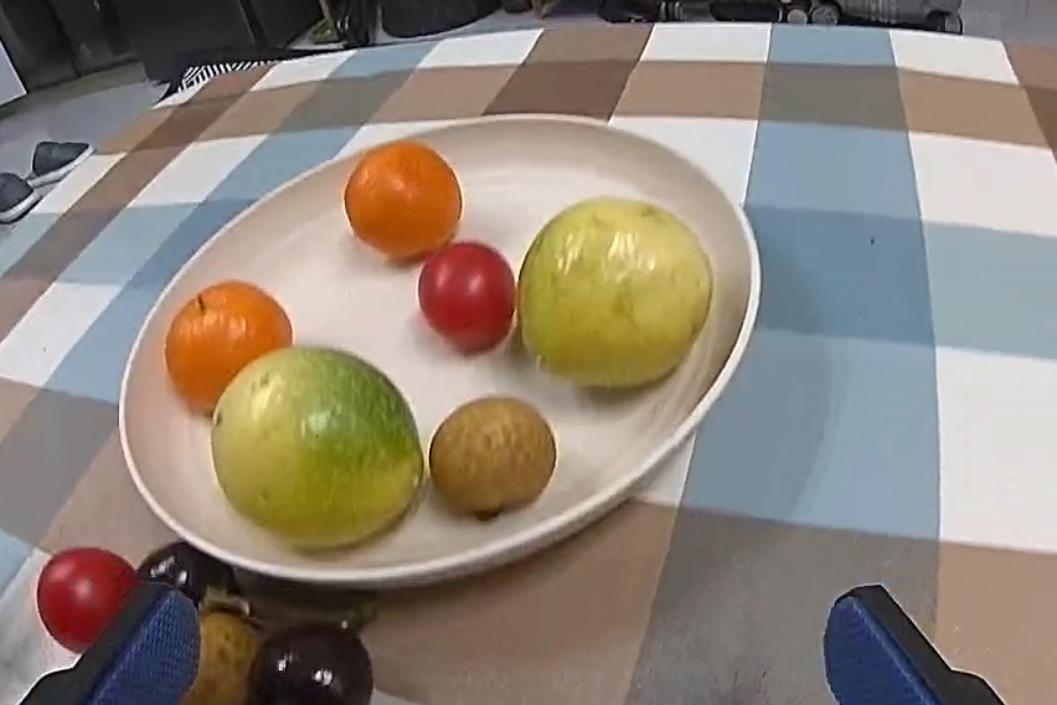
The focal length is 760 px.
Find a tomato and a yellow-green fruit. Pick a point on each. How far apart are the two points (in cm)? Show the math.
Tomato: pixel (465, 289), depth: about 24.7 cm
Yellow-green fruit: pixel (617, 278), depth: about 20.1 cm
Offset in the image plane: about 4.3 cm
Depth offset = 24.7 - 20.1 = 4.6 cm
Straight-line distance = sqrt(offset in the image plane^2 + depth offset^2) = sqrt(4.3^2 + 4.6^2) = 6.3 cm
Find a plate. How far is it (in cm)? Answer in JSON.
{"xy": [521, 171], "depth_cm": 32.5}
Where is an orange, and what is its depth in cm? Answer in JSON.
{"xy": [231, 323], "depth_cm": 24.8}
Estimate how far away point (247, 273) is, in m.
0.309
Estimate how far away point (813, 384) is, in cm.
22.7
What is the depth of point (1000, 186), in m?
0.273
